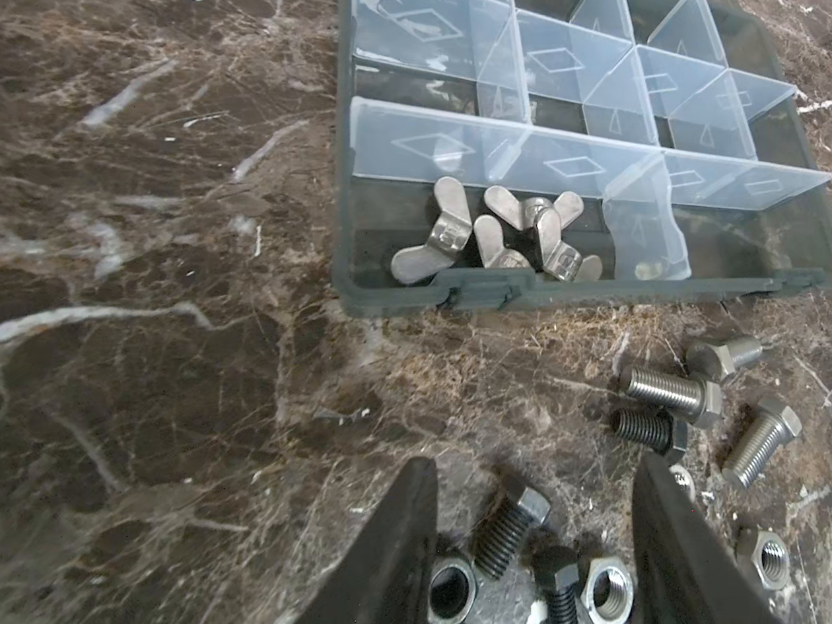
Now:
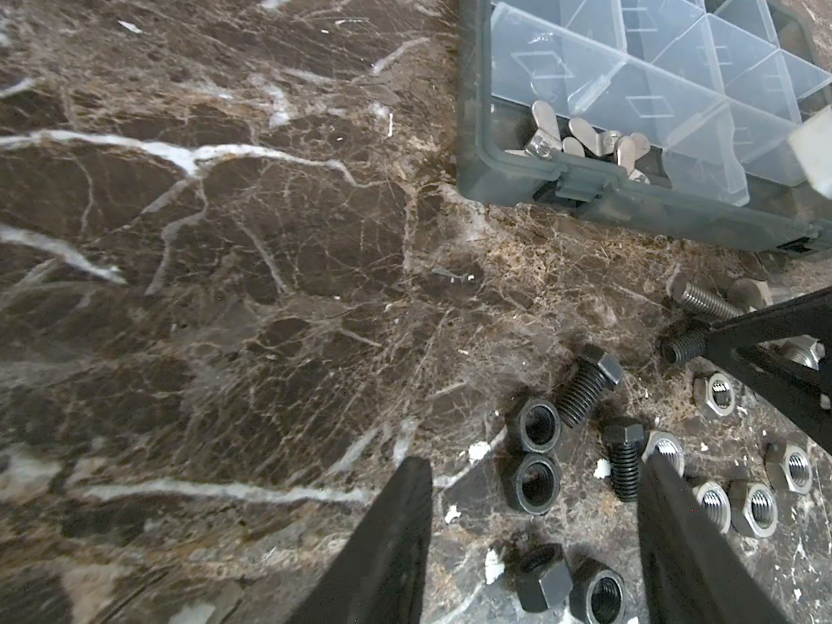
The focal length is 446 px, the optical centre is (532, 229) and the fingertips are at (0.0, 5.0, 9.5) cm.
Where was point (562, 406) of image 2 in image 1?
[480, 556]
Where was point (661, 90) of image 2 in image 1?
[582, 152]
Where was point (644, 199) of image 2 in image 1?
[562, 295]
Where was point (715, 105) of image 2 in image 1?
[649, 158]
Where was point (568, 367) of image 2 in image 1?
[492, 496]
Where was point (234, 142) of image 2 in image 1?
[46, 309]
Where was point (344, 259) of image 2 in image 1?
[197, 427]
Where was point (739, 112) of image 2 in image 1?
[679, 160]
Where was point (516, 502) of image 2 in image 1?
out of view
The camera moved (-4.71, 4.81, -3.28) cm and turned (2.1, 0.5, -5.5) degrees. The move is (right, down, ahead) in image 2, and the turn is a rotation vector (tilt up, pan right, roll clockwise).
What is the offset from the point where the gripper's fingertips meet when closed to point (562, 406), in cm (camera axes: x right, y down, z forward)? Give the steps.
In image 1: (480, 556)
Lens distortion: small
Corrected for the turn = (480, 556) rotated by (-2.1, -0.5, 5.5) degrees = (442, 575)
Shift in y = 575 − 406 = 169 px
Pixels from centre = 575 − 229 = 346 px
Depth = (focal length × move down − pixels from centre × move ahead) / shift = (446 × 4.81 − 346 × (-3.28)) / 169 = (2145.26 − (-1134.88)) / 169 = 3280.14 / 169 = 19.4 cm
Right of the camera ≈ 1.3 cm
Down from the camera ≈ 7.2 cm
From the fingertips = (right, down, depth) − fingertips = (1.3, 7.2, 19.4) − (0.0, 5.0, 9.5) = (1.3, 2.2, 9.9) cm
Between the fingers? no
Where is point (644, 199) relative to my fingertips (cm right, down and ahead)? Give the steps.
In image 1: (562, 295)
Lens distortion: small
Corrected for the turn = (562, 295) rotated by (-2.1, -0.5, 5.5) degrees = (551, 314)
Shift in y = 314 − 199 = 115 px
Pixels from centre = 314 − 229 = 85 px
Depth = (focal length × move down − pixels from centre × move ahead) / shift = (446 × 4.81 − 85 × (-3.28)) / 115 = (2145.26 − (-278.8)) / 115 = 2424.06 / 115 = 21.1 cm
Right of the camera = (x − centre x) × depth / focal length = (644 − 532) × 21.1 / 446 = 5.3 cm
Down from the camera = (y − centre y) × depth / focal length = (199 − 229) × 21.1 / 446 = -1.4 cm
From the fingertips = (right, down, depth) − fingertips = (5.3, -1.4, 21.1) − (0.0, 5.0, 9.5) = (5.3, -6.4, 11.6) cm
Between the fingers? no
